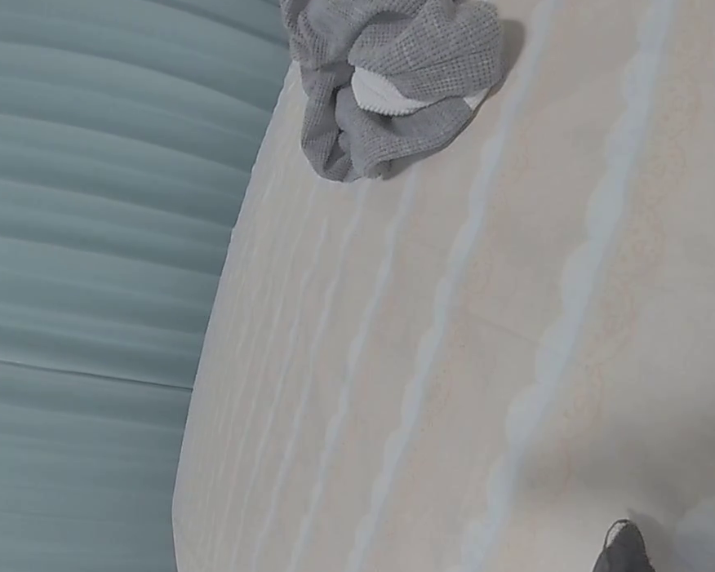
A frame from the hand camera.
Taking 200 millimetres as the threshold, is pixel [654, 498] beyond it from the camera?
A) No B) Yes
A
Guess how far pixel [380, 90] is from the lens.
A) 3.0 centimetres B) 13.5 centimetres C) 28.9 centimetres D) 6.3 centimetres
C
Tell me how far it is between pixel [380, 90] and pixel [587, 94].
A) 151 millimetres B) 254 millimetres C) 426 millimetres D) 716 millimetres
A
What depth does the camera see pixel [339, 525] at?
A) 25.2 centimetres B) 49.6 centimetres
A
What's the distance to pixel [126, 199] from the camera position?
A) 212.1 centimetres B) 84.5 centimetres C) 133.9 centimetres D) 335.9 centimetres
C
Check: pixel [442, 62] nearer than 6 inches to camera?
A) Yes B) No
B
